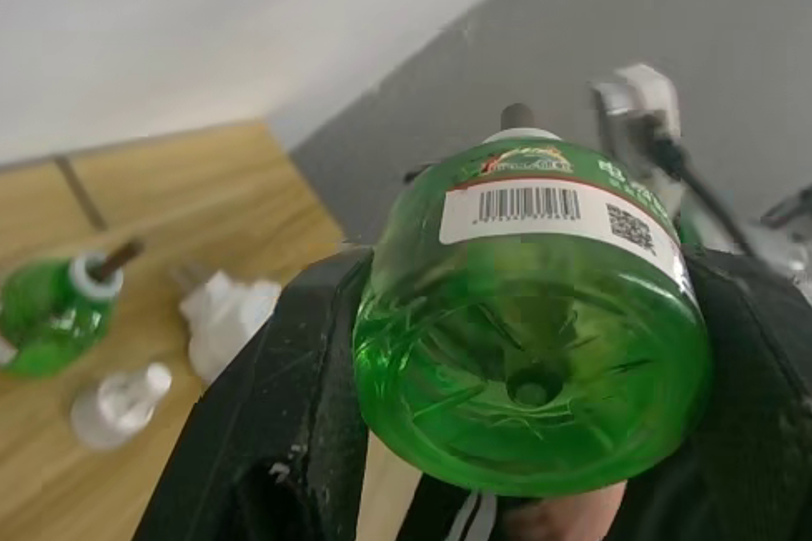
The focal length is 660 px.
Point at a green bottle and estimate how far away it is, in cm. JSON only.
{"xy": [533, 317], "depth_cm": 7.3}
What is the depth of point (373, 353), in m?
0.08
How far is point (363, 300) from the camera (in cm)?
8.2
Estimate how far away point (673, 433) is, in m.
0.08
